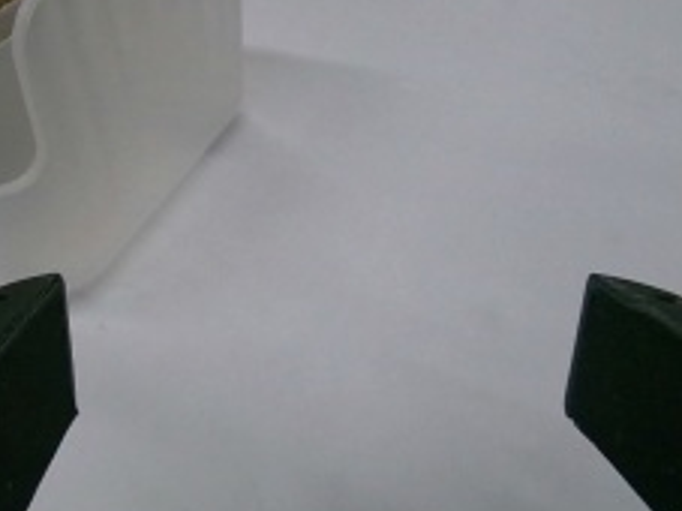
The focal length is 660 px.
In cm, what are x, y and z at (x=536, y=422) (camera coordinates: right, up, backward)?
(4.8, -4.2, -16.8)

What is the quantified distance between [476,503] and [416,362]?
4.1 centimetres

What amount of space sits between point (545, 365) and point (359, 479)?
6.0cm

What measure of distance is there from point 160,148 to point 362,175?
0.235 ft

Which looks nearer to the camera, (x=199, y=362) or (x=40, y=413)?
(x=40, y=413)

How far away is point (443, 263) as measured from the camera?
0.677 ft

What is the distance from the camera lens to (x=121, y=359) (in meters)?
0.182

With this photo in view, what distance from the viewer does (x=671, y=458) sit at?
83 millimetres

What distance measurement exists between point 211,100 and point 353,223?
0.069 metres

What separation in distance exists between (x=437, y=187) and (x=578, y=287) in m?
0.058

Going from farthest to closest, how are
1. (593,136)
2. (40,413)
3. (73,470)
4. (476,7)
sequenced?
(476,7) > (593,136) > (73,470) > (40,413)

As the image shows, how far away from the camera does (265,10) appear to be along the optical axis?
335mm

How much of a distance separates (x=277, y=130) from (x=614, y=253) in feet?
0.420

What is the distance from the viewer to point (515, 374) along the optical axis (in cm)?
17.8

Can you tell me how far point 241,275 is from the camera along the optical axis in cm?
20.4

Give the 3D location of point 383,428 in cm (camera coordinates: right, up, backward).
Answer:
(1.0, -4.4, -16.7)

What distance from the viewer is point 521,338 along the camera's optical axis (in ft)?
0.610

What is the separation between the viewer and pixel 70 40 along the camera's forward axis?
0.498 feet

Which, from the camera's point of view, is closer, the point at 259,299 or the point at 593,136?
the point at 259,299

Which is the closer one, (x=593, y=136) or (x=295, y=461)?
(x=295, y=461)

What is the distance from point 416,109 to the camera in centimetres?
26.6

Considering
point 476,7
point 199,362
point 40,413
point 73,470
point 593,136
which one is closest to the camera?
point 40,413

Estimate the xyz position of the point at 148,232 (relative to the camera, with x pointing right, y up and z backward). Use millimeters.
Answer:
(-66, 8, -217)
